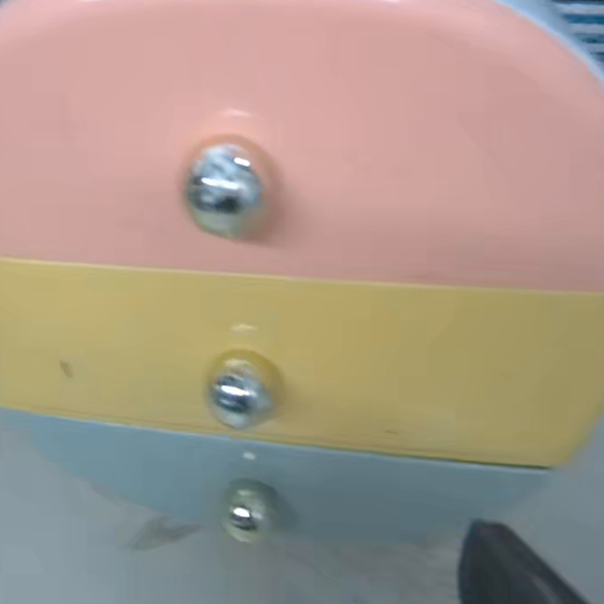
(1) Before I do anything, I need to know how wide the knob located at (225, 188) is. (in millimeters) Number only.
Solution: 17
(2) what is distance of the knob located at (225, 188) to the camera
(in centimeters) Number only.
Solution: 12.6
